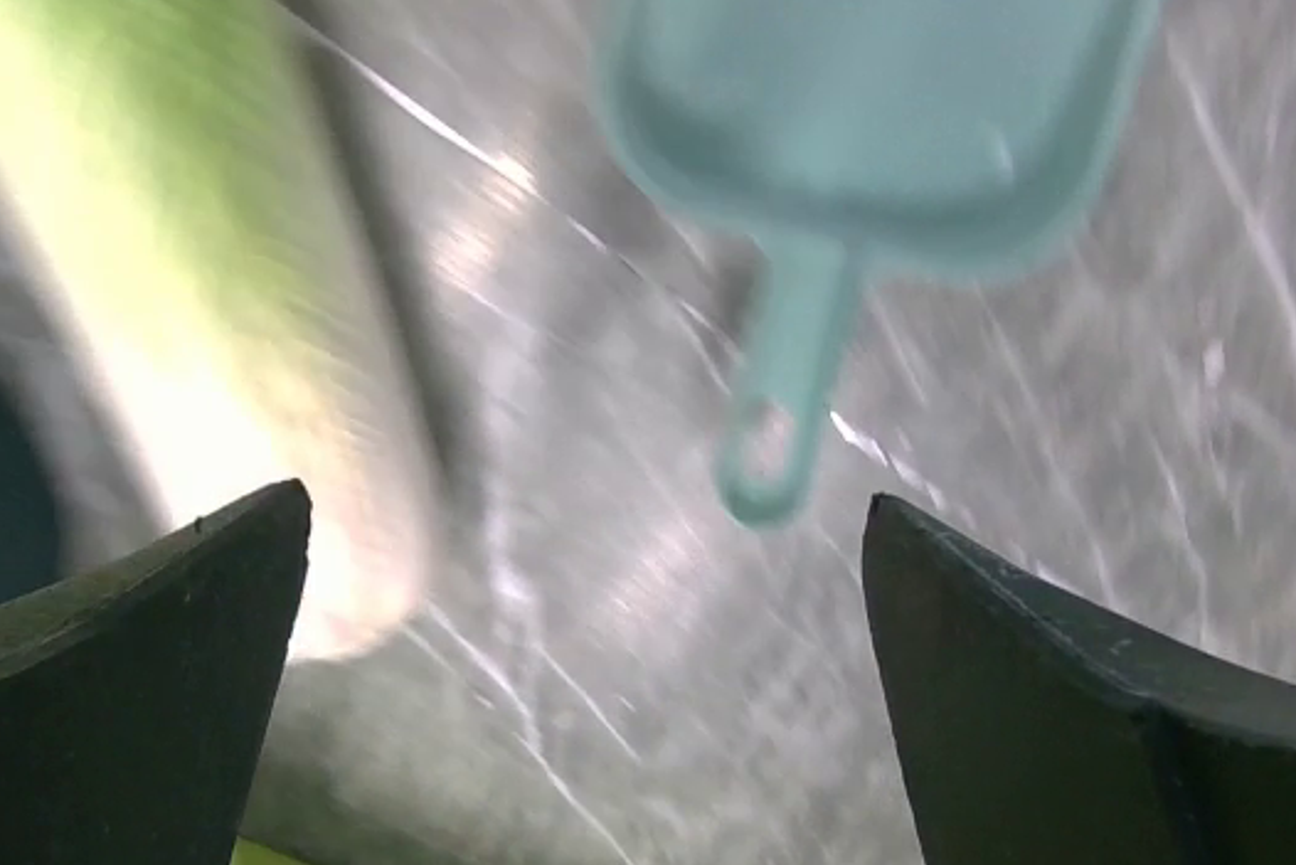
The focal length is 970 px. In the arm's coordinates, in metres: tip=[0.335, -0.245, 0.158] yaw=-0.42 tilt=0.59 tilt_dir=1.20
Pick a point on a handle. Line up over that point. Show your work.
Handle: at (799, 331)
Going straight down, the gripper lands at: (624, 311)
Error right in the picture ≈ 0.054 m
Error up in the picture ≈ -0.005 m
Picture right, in the arm's axes = (cos(yaw), sin(yaw)) = (cos(-0.42), sin(-0.42)) = (0.913, -0.408)
Picture up, in the arm's axes = (-sin(yaw), cos(yaw)) = (0.408, 0.913)
Move = error right × picture right + error up × picture up = 0.054 × (0.913, -0.408) + (-0.005) × (0.408, 0.913) = (0.047, -0.027) m
New position = tip + move = (0.335, -0.245) + (0.047, -0.027) = (0.382, -0.272) m
Length of the move = √(0.047² + (-0.027)²) = 0.054 m
Lined up to begin with (within 0.02 m)? 0.054 ≥ 0.02, so no
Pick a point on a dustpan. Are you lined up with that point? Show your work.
Dustpan: at (880, 11)
Going straight down, the gripper lands at: (624, 311)
Error right in the picture ≈ 0.071 m
Error up in the picture ≈ 0.087 m
Picture right, in the arm's axes = (cos(yaw), sin(yaw)) = (cos(-0.42), sin(-0.42)) = (0.913, -0.408)
Picture up, in the arm's axes = (-sin(yaw), cos(yaw)) = (0.408, 0.913)
Move = error right × picture right + error up × picture up = 0.071 × (0.913, -0.408) + 0.087 × (0.408, 0.913) = (0.100, 0.050) m
New position = tip + move = (0.335, -0.245) + (0.100, 0.050) = (0.435, -0.195) m
Length of the move = √(0.100² + 0.050²) = 0.112 m
Lined up (within 0.02 m)? 0.112 ≥ 0.02, so no
